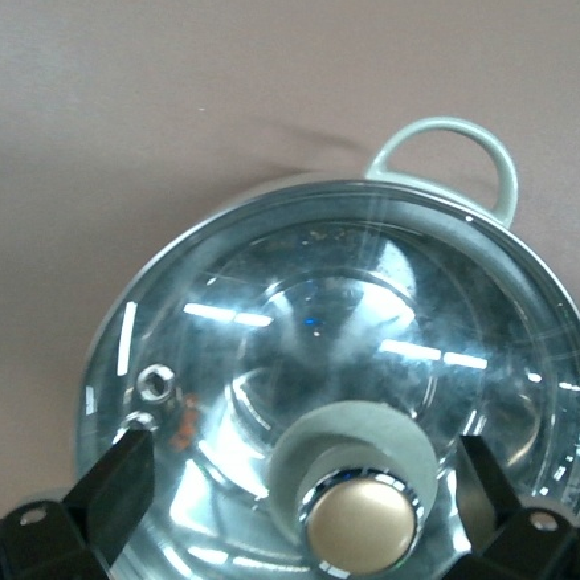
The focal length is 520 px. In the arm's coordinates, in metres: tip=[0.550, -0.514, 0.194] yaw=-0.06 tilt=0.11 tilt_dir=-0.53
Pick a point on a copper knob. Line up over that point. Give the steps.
Copper knob: at (366, 523)
Going straight down, the gripper lands at: (302, 419)
Gap right in the image ≈ 0.020 m
Gap up in the image ≈ -0.026 m
Image right, in the arm's axes = (cos(yaw), sin(yaw)) = (cos(-0.06), sin(-0.06)) = (0.998, -0.060)
Image up, in the arm's axes = (-sin(yaw), cos(yaw)) = (0.060, 0.998)
Move = gap right × image right + gap up × image up = 0.020 × (0.998, -0.060) + (-0.026) × (0.060, 0.998) = (0.018, -0.027) m
New position = tip + move = (0.550, -0.514) + (0.018, -0.027) = (0.568, -0.541) m
Length of the move = √(0.018² + (-0.027)²) = 0.032 m
Lined up before the move (within 0.02 m)? 0.032 ≥ 0.02, so no
